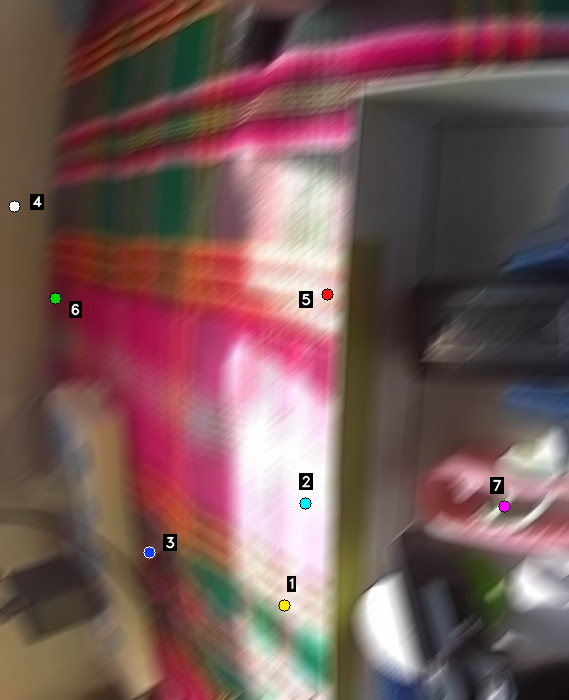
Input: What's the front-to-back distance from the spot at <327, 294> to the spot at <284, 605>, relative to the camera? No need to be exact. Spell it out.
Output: four centimetres
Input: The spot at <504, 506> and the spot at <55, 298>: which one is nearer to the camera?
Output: the spot at <504, 506>
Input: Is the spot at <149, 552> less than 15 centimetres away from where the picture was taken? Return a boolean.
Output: false
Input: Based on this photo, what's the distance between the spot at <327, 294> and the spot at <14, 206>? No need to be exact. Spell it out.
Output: thirty centimetres
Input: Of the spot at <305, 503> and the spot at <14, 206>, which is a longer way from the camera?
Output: the spot at <14, 206>
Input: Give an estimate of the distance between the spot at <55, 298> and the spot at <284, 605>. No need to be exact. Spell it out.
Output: twenty-eight centimetres
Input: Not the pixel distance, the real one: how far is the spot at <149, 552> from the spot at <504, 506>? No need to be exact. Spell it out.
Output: twenty-seven centimetres
